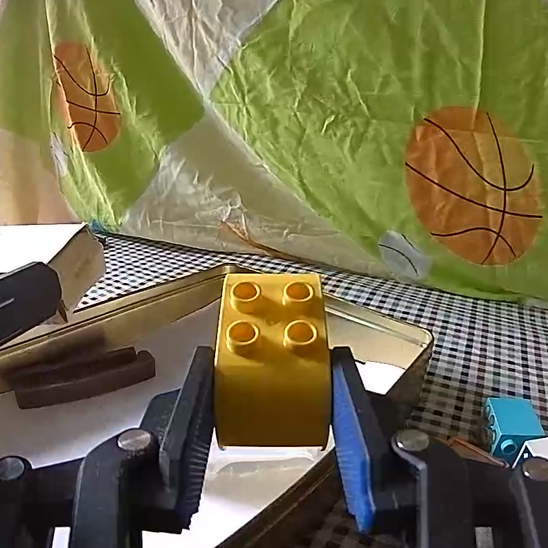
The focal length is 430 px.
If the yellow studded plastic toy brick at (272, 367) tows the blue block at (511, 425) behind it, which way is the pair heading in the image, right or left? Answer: Left.
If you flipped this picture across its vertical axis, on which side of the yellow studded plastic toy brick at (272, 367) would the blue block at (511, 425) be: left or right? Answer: Left.
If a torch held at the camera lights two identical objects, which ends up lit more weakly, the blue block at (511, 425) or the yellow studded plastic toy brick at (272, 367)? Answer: The blue block.
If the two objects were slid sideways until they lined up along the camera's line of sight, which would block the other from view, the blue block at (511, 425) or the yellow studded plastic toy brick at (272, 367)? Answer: The yellow studded plastic toy brick.
